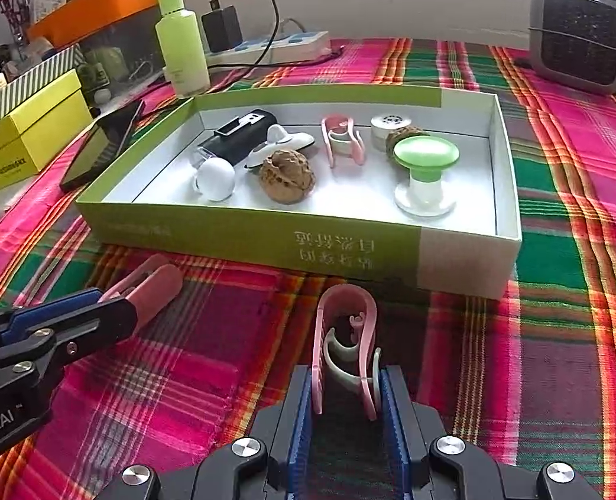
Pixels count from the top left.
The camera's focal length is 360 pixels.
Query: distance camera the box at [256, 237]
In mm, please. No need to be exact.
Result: About 158 millimetres.
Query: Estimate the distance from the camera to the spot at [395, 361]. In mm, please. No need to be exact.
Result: About 128 millimetres.
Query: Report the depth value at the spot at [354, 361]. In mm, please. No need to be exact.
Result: About 118 millimetres.
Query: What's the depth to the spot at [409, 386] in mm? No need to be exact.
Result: About 120 millimetres.
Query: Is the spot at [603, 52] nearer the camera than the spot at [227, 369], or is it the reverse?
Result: The spot at [227, 369].
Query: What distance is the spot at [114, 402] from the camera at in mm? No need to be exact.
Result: About 136 millimetres.
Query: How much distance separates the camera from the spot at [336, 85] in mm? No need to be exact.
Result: About 241 millimetres.
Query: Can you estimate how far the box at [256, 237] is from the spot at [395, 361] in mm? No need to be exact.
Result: About 78 millimetres.
